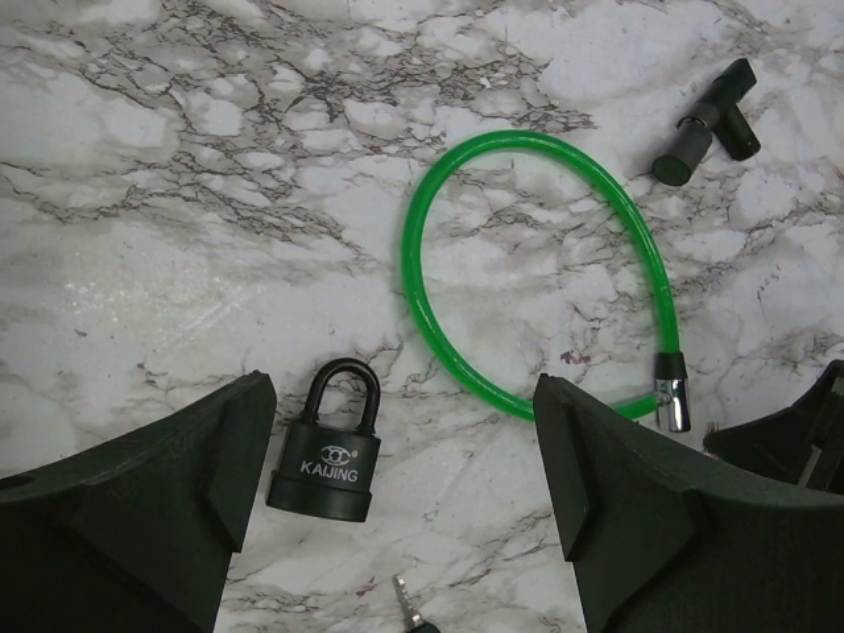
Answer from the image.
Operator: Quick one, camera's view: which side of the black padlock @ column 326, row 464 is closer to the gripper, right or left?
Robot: Right
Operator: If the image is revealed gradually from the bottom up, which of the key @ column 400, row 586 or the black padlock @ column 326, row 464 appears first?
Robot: The key
